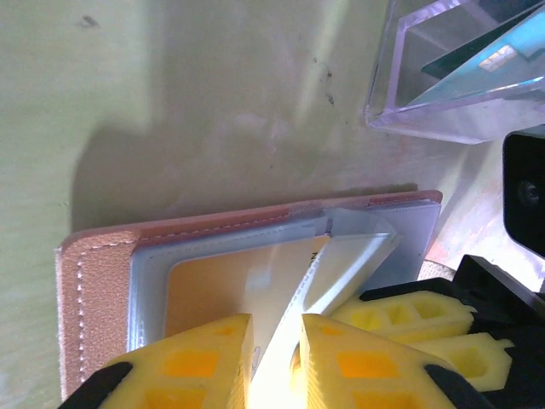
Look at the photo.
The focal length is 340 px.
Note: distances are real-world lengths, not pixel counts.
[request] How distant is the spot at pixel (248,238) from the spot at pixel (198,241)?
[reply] around 1.4 cm
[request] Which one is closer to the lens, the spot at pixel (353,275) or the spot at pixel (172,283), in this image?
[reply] the spot at pixel (172,283)
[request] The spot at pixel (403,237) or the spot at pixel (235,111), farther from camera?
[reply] the spot at pixel (403,237)
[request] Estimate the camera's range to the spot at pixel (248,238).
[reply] around 8.8 cm
